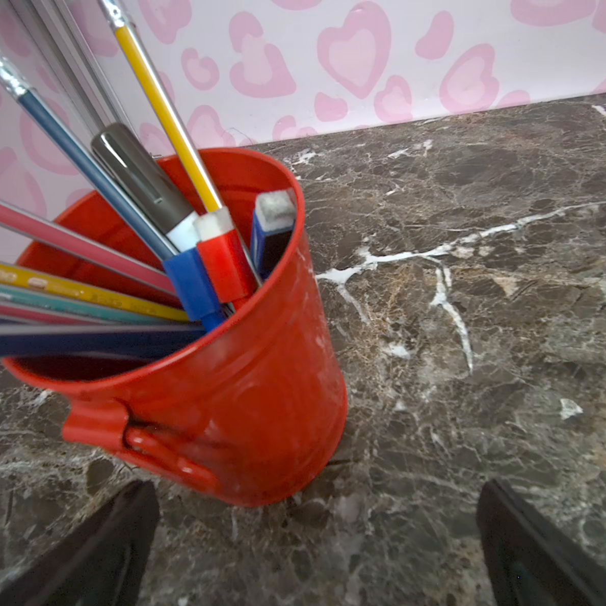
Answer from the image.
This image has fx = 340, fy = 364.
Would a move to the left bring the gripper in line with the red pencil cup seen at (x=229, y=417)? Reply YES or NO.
YES.
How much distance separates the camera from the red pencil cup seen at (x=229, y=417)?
Roughly 0.098 metres.
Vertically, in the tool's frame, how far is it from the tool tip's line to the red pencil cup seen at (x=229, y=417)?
Shift 0.017 metres up to line up.
